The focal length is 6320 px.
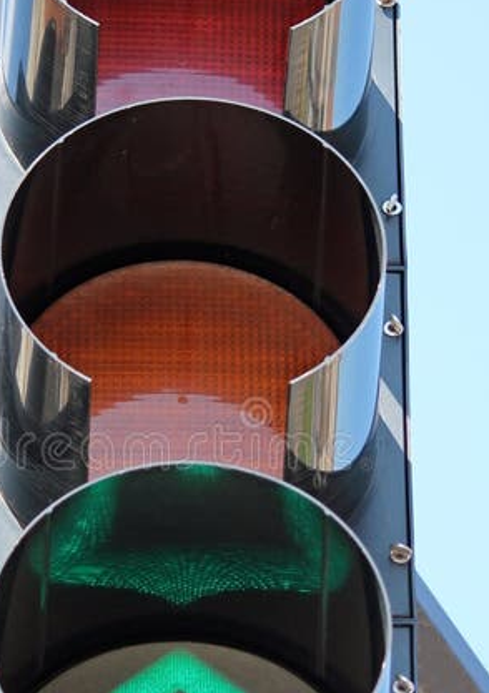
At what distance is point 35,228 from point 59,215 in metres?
0.06

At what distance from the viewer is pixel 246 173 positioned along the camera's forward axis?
818cm

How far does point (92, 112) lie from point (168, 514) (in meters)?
1.33

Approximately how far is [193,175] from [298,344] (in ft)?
0.86

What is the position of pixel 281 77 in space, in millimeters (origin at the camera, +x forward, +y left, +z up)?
(8820, -52, 376)

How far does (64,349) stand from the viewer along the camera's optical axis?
26.7ft

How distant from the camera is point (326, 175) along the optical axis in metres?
8.15

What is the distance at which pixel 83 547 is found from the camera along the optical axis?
24.7ft

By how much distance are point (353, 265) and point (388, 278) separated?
38 centimetres

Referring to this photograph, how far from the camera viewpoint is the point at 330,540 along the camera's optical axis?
7339 millimetres

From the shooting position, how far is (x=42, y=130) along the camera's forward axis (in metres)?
8.62

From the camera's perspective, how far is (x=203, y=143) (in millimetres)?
8160

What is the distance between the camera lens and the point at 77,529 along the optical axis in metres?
7.42

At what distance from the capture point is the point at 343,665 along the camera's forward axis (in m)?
7.55

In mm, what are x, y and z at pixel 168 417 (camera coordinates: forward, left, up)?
(7893, 95, -89)

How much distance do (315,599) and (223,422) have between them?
1.32ft

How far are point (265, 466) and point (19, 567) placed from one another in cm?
74

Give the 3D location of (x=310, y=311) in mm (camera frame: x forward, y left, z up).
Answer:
(8347, -87, 46)
